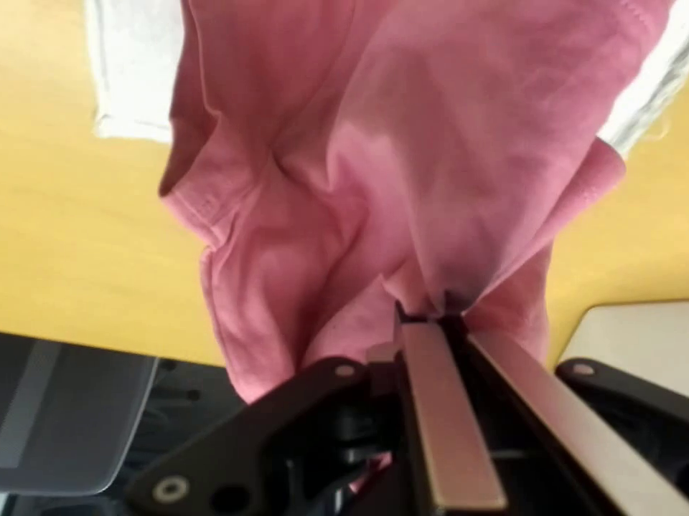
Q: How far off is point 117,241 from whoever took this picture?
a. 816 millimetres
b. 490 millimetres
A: b
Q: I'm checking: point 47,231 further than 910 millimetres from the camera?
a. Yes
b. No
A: b
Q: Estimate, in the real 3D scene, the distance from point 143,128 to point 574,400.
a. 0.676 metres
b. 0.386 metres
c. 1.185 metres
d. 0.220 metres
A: b
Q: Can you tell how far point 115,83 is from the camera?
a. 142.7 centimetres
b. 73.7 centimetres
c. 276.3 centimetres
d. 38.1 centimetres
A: d
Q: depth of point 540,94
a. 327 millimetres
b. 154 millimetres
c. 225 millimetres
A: b
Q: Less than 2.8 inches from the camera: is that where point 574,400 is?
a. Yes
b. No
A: b
